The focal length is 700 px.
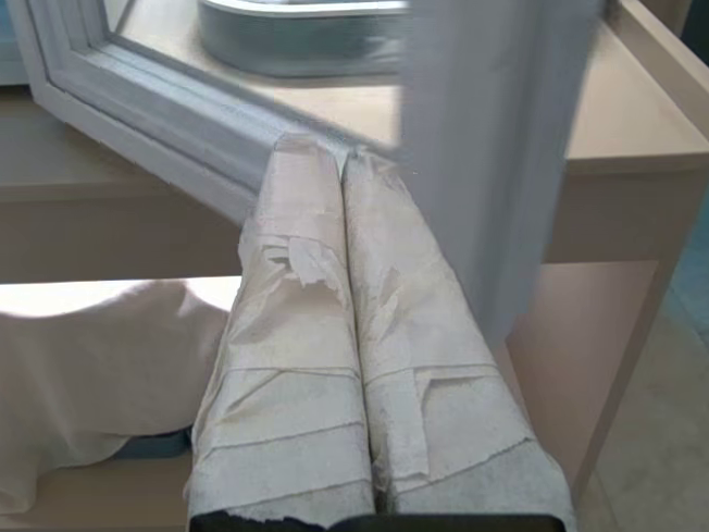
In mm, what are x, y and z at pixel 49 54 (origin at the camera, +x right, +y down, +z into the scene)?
(-209, -144, 456)

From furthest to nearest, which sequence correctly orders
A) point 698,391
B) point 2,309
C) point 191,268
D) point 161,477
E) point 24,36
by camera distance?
point 698,391 > point 161,477 > point 2,309 > point 191,268 > point 24,36

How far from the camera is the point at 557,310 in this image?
2.626 ft

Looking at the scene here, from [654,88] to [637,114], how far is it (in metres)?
0.040

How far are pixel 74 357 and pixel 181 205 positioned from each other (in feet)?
1.133

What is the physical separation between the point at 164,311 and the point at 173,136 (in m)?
0.367

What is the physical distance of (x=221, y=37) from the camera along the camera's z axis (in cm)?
56.0

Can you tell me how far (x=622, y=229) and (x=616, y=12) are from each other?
19.1cm

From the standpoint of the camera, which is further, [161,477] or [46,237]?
[161,477]

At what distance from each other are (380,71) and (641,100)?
0.635ft

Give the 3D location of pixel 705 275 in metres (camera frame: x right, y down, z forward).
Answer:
(0.778, 0.018, 1.682)

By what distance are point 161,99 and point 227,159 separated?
0.069 metres

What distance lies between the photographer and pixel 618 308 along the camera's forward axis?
650 mm

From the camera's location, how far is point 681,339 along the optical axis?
155.8 centimetres

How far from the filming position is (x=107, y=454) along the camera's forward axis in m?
0.829

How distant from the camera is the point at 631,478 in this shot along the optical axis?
1347 mm

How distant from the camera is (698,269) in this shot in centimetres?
169.2

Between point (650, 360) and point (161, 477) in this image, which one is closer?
point (161, 477)

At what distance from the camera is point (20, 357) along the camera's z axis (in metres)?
0.737

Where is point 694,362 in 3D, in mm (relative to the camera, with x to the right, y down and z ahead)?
(678, 192, 1523)

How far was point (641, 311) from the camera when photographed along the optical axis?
612 millimetres

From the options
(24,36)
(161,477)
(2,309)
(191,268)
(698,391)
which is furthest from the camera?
(698,391)
